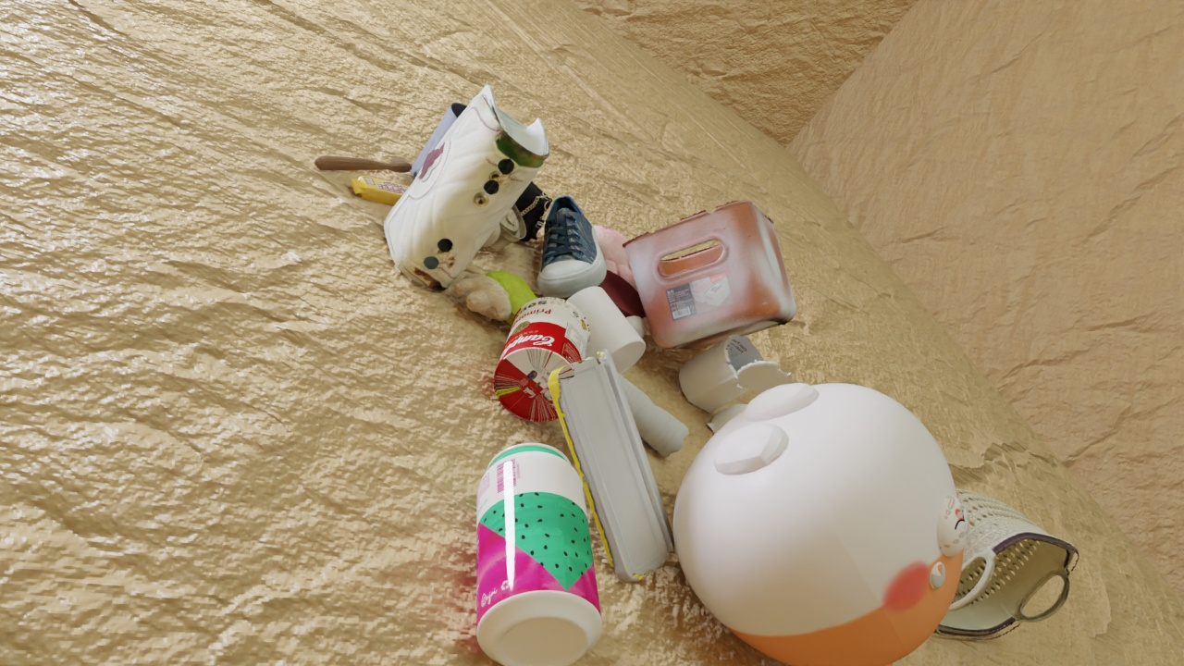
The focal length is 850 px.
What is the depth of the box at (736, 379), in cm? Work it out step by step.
Opposite edges: (688, 401), (776, 363)
Real size: about 12.7 cm
Apparent size = sqrt((776 - 688)^2 + (401 - 363)^2) = 96 px
Depth = focal length * real size / apparent size = 850 * 12.7 / 96 = 112.4 cm
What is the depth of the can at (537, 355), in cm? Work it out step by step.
Opposite edges: (567, 301), (513, 414)
Real size: about 13.1 cm
Apparent size = sqrt((567 - 513)^2 + (414 - 301)^2) = 125 px
Depth = focal length * real size / apparent size = 850 * 13.1 / 125 = 89.1 cm
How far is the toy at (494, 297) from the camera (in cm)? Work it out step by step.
Opposite edges: (463, 277), (511, 323)
Real size: about 7.5 cm
Apparent size = sqrt((511 - 463)^2 + (323 - 277)^2) = 66 px
Depth = focal length * real size / apparent size = 850 * 7.5 / 66 = 96.6 cm
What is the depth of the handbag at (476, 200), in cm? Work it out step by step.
Opposite edges: (507, 114), (413, 281)
Real size: about 20.8 cm
Apparent size = sqrt((507 - 413)^2 + (281 - 114)^2) = 192 px
Depth = focal length * real size / apparent size = 850 * 20.8 / 192 = 92.1 cm
